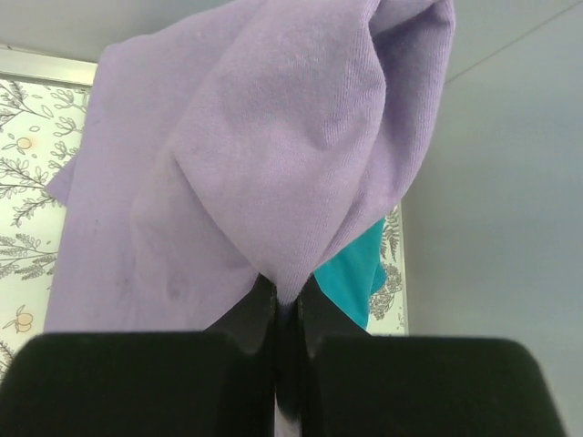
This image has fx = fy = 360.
Is pixel x=130, y=169 less than 150 mm from the camera?
Answer: No
Range to pixel x=85, y=248 in millimeters? Digits only.
Answer: 247
For my depth test, please say which of pixel x=221, y=121 and pixel x=36, y=86 is the farther object.
Answer: pixel x=36, y=86
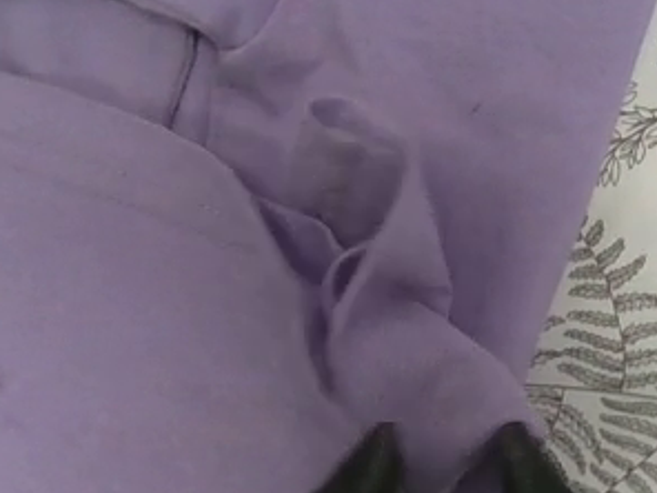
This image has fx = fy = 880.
Is pixel x=205, y=238 less than 240 mm from the camera?
Answer: Yes
Range to pixel x=98, y=443 in millimeters? Digits only.
Answer: 196
